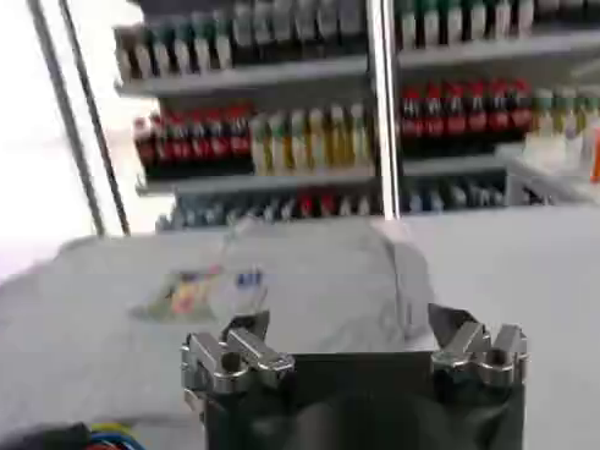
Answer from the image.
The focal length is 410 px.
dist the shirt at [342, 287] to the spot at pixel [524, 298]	18.4 centimetres
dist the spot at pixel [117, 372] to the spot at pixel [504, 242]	44.2 centimetres
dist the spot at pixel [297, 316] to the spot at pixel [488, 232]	28.8 centimetres
